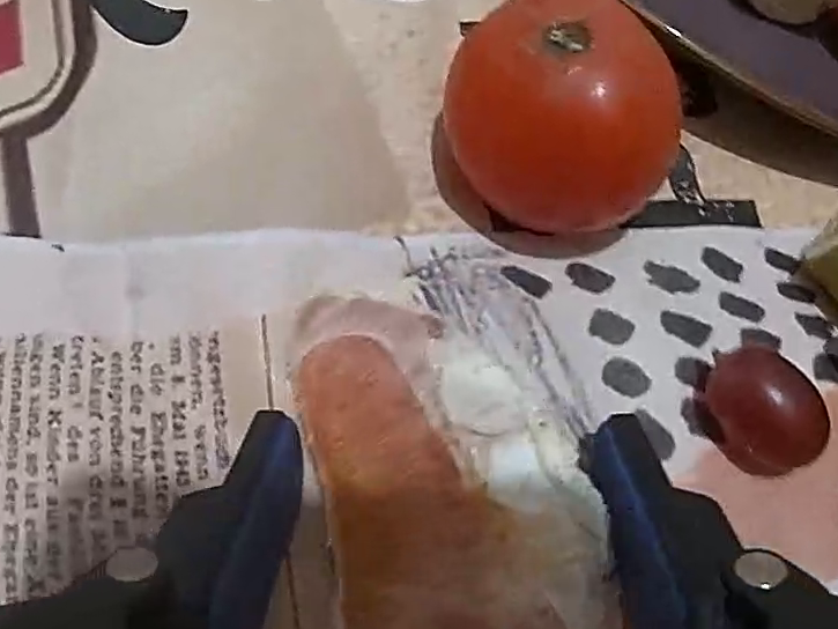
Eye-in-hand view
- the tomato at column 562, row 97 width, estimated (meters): 0.045
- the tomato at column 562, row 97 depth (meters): 0.122
